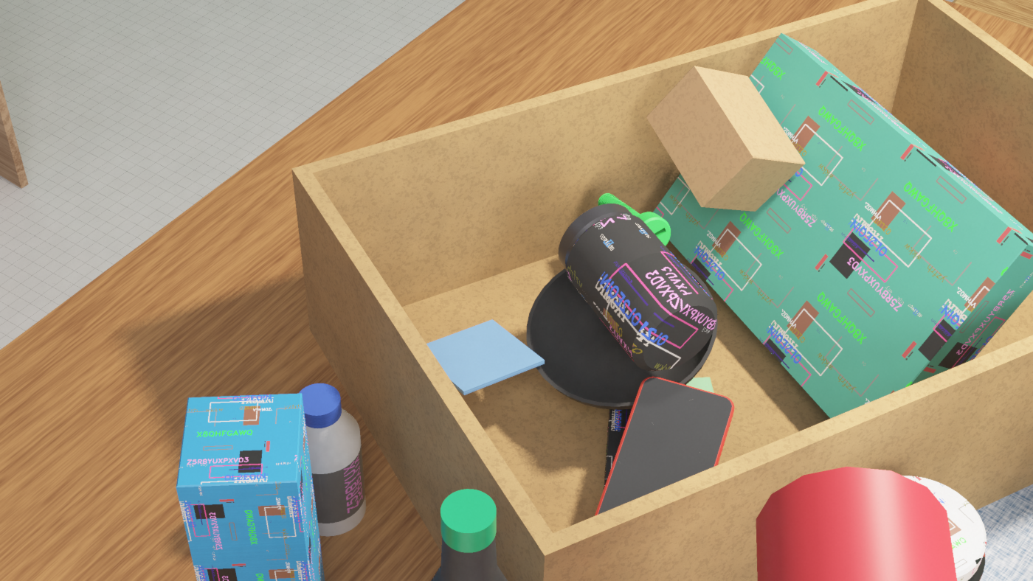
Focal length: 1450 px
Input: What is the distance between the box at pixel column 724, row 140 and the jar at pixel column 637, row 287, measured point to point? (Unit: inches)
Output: 6
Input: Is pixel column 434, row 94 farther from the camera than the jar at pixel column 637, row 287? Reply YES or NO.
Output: YES
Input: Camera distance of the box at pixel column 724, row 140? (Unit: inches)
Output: 44
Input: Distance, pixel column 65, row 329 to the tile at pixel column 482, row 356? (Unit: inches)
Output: 14
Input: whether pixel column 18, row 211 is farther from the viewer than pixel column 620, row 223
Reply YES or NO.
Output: YES
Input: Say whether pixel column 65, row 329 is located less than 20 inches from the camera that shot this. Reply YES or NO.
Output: NO
